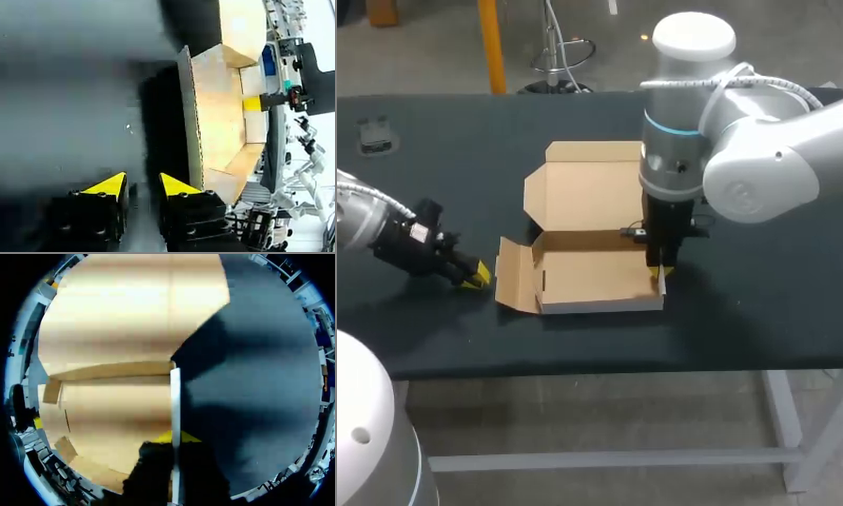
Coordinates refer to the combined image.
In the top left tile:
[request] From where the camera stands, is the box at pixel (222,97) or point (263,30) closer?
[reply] The box at pixel (222,97).
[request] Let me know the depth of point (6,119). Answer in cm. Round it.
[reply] Approx. 6 centimeters.
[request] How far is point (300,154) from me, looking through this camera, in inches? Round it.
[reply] Approx. 145 inches.
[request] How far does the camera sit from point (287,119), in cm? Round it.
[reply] Approx. 386 centimeters.
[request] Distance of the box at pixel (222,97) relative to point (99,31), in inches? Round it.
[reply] Approx. 7 inches.
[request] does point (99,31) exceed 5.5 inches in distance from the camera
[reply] No.
